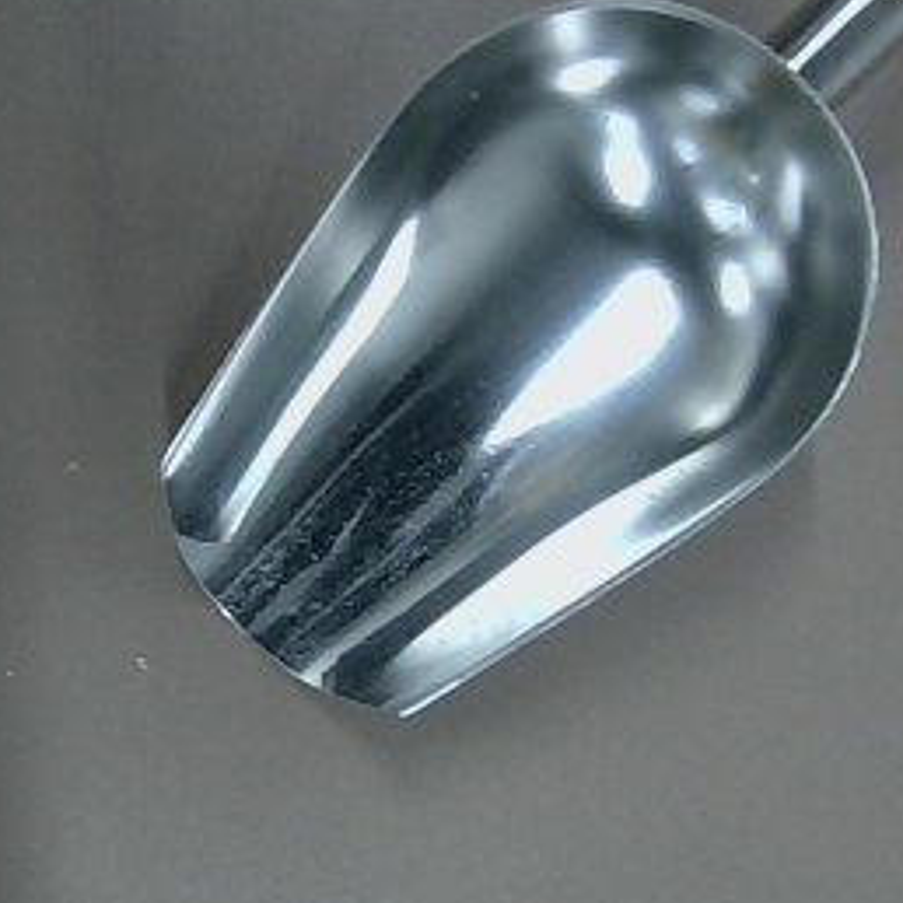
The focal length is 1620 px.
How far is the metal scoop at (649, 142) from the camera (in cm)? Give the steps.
True span ≈ 8.5 cm
Edges: (499, 30), (866, 305)
Span in pixels = √((866 − 499)² + (305 − 30)²) = 459 px
Distance from the camera = focal length × true span / span in pixels = 1620 × 8.5 / 459 = 30.0 cm
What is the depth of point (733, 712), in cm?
34.2
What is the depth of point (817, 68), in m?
0.297
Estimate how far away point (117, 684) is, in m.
0.336
